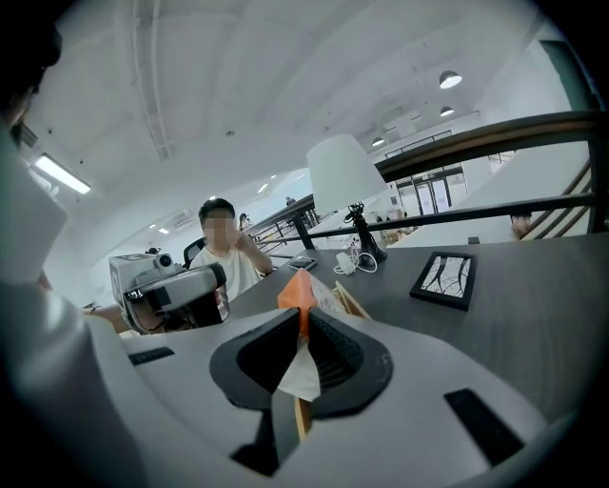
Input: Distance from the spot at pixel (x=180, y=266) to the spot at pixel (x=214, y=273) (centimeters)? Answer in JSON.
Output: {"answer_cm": 12.2}
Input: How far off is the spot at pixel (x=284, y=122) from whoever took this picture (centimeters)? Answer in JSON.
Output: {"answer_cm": 323.1}
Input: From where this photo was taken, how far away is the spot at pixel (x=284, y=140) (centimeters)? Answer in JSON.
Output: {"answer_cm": 355.7}
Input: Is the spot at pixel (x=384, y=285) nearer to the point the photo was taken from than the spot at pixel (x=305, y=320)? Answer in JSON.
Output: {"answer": false}
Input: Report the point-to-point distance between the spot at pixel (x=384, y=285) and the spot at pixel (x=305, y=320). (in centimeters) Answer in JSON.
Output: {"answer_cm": 27.4}
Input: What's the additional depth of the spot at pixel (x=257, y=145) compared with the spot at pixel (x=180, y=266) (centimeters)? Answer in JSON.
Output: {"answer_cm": 307.2}
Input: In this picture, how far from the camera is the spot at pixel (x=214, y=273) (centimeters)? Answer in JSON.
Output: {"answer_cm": 12.3}
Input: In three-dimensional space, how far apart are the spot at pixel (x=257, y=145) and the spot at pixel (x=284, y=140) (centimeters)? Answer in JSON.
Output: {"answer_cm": 81.1}
